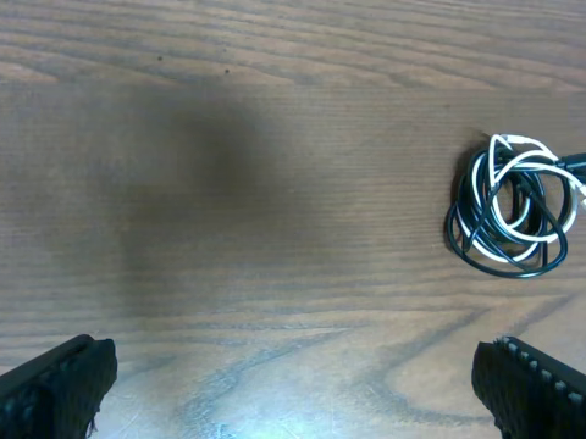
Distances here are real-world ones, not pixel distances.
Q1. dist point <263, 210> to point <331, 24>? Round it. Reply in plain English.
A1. A straight line from point <263, 210> to point <331, 24> would be 17 cm long.

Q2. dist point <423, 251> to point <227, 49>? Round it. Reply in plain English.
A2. A straight line from point <423, 251> to point <227, 49> would be 21 cm long.

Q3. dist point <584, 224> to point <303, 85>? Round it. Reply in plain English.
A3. A straight line from point <584, 224> to point <303, 85> would be 26 cm long.

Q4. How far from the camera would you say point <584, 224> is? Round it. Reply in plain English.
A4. The z-distance from the camera to point <584, 224> is 32 cm.

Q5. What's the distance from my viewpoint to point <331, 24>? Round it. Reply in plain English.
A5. Point <331, 24> sits 32 cm from the camera.

